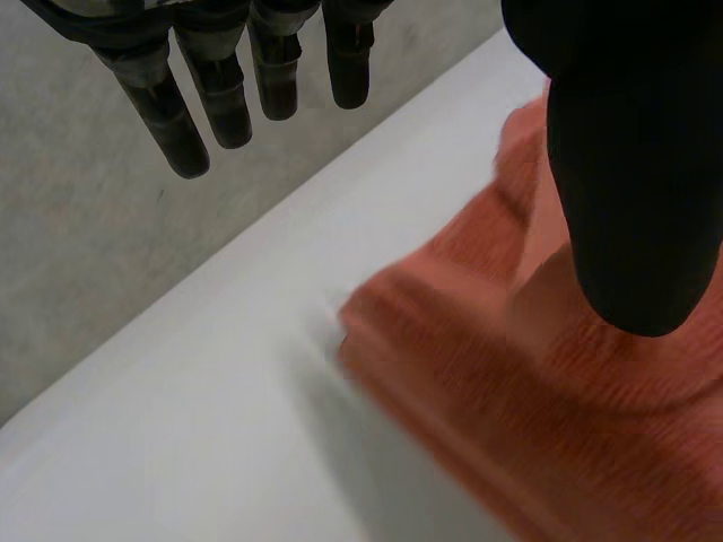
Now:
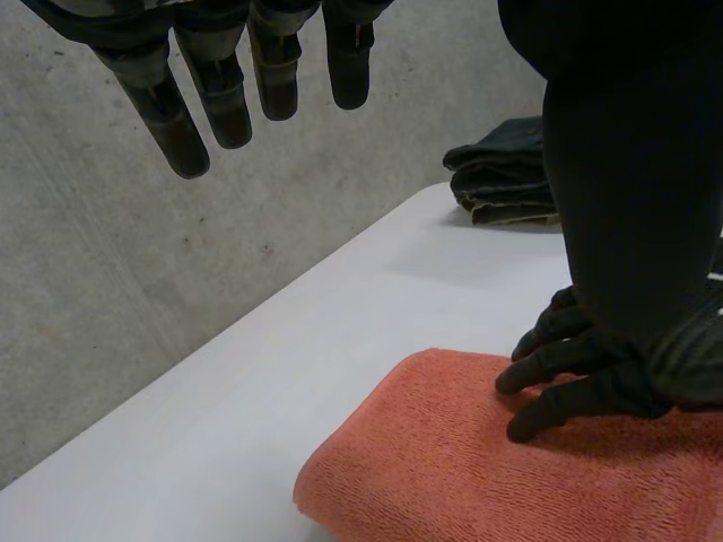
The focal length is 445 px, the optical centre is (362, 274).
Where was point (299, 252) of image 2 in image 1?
[446, 40]
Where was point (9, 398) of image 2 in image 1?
[181, 192]
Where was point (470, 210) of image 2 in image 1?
out of view
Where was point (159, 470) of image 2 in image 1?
[312, 237]
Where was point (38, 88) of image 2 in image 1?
out of view
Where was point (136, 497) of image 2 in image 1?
[292, 258]
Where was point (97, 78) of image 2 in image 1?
out of view
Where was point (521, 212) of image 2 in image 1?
out of view
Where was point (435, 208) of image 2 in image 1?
out of view
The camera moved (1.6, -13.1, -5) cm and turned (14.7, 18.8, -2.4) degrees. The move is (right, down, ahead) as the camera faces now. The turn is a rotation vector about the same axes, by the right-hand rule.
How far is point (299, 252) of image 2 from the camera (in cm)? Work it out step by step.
Same point in image 1: (446, 40)
Lens distortion: small
With the camera's turn undone = (446, 40) rotated by (-14.7, -18.8, 2.4) degrees = (303, 173)
Shift in y = 173 − 252 = -79 px
Pixels from centre = 173 − 274 = -101 px
Depth = (focal length × move down − pixels from centre × move ahead) ÷ shift = (445 × (-13.1) − (-101) × (-5)) ÷ (-79) = (-5829.5 − 505) ÷ (-79) = -6334.5 ÷ (-79) = 80.2 cm
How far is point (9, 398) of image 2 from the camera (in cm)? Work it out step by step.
Same point in image 1: (181, 192)
Lens distortion: small
With the camera's turn undone = (181, 192) rotated by (-14.7, -18.8, 2.4) degrees = (-16, 290)
Shift in y = 290 − 398 = -108 px
Pixels from centre = 290 − 274 = 16 px
Depth = (focal length × move down − pixels from centre × move ahead) ÷ shift = (445 × (-13.1) − 16 × (-5)) ÷ (-108) = (-5829.5 − (-80)) ÷ (-108) = -5749.5 ÷ (-108) = 53.2 cm
